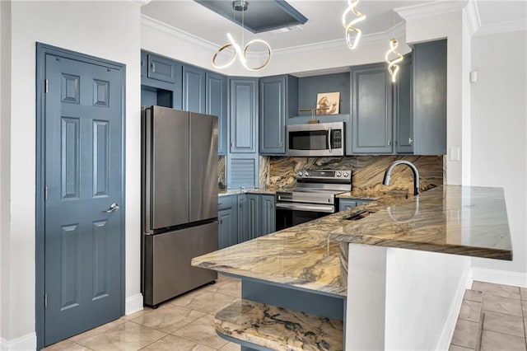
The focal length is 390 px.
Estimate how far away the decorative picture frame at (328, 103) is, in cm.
498.4
